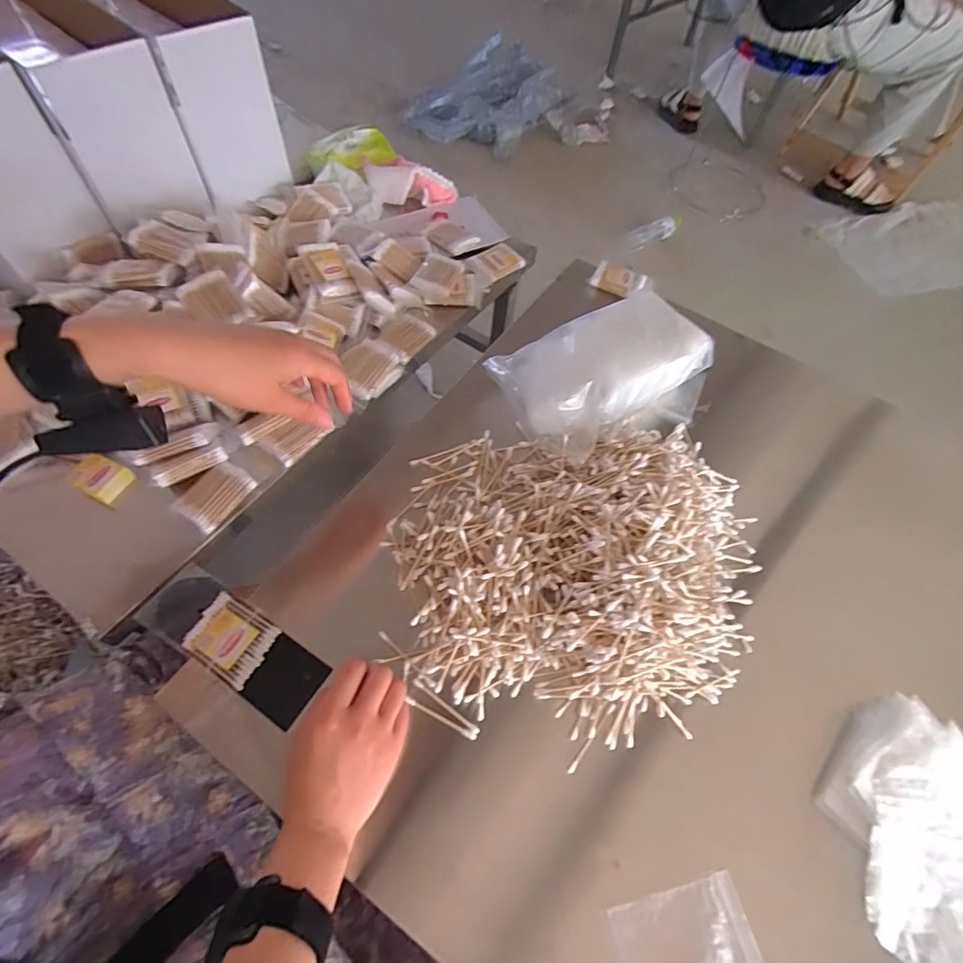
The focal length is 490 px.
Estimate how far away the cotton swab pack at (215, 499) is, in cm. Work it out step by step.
Opposite edges: (242, 468), (189, 521)
Real size ≈ 7.9 cm
Apparent size = √((242 − 189)² + (521 − 468)²) = 75 px
Distance from the camera = focal length × real size ÷ apparent size = 490 × 7.9 ÷ 75 = 51.6 cm
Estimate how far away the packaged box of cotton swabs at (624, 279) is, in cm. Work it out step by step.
Opposite edges: (597, 266), (649, 288)
Real size ≈ 8.4 cm
Apparent size = √((649 − 597)² + (288 − 266)²) = 56 px
Distance from the camera = focal length × real size ÷ apparent size = 490 × 8.4 ÷ 56 = 73.5 cm
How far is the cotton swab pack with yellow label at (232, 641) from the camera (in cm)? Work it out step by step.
Opposite edges: (202, 613), (264, 660)
Real size ≈ 7.1 cm
Apparent size = √((264 − 202)² + (660 − 613)²) = 78 px
Distance from the camera = focal length × real size ÷ apparent size = 490 × 7.1 ÷ 78 = 44.6 cm
